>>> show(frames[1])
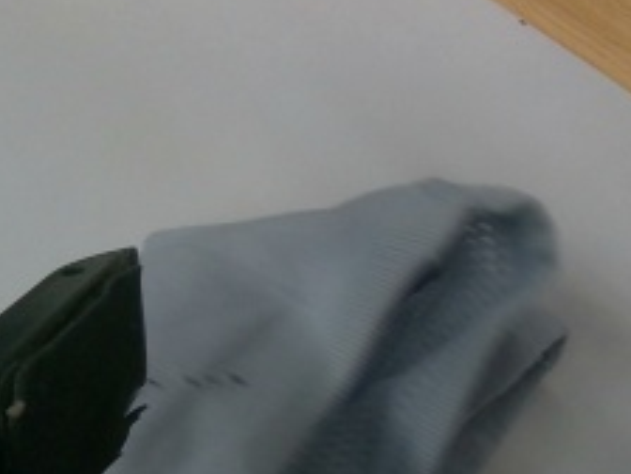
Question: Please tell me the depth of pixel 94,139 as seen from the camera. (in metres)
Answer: 0.240 m

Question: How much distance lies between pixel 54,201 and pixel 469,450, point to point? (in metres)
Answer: 0.166 m

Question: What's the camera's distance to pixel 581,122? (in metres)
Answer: 0.225 m

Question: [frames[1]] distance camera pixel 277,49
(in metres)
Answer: 0.256 m

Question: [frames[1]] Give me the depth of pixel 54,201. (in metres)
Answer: 0.226 m

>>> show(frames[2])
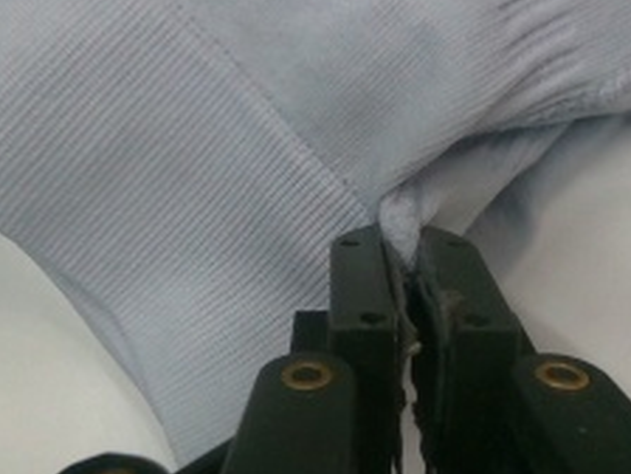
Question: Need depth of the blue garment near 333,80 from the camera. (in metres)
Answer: 0.122 m

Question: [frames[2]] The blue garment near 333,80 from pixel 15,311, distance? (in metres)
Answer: 0.097 m

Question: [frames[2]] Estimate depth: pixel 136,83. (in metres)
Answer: 0.115 m

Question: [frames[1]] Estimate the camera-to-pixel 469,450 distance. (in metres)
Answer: 0.166 m

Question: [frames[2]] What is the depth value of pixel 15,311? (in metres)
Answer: 0.153 m

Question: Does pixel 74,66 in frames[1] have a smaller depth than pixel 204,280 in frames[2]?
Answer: No

